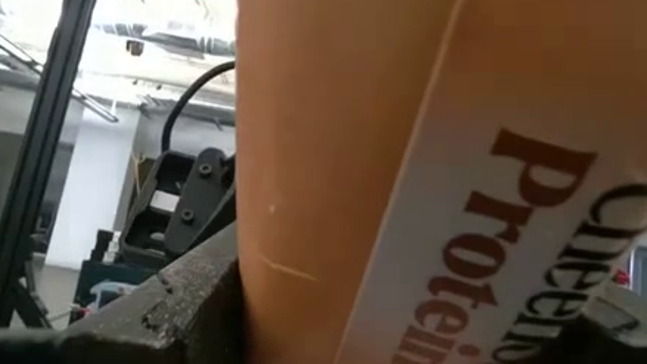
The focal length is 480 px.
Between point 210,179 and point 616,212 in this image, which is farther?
point 210,179

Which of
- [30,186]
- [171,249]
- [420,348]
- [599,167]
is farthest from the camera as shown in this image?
[30,186]

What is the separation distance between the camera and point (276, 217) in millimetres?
66

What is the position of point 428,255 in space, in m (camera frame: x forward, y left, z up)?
(0.061, -0.013, -0.009)

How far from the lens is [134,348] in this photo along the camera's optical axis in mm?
48

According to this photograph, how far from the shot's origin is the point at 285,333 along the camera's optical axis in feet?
0.26

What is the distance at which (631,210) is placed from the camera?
0.05 m

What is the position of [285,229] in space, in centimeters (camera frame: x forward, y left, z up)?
(6.6, 0.5, -0.6)

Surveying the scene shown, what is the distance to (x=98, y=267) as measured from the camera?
8.308 feet

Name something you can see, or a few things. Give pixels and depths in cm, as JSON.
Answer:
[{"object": "orange side panel", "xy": [327, 105], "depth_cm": 5.4}]

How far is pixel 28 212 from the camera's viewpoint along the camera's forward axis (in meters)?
0.63

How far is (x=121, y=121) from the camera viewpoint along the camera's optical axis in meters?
4.72

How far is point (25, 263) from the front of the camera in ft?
2.06

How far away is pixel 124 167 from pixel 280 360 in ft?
16.41

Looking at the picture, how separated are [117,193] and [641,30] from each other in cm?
502.1

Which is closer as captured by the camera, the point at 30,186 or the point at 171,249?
the point at 171,249

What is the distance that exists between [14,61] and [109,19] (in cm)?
122.3
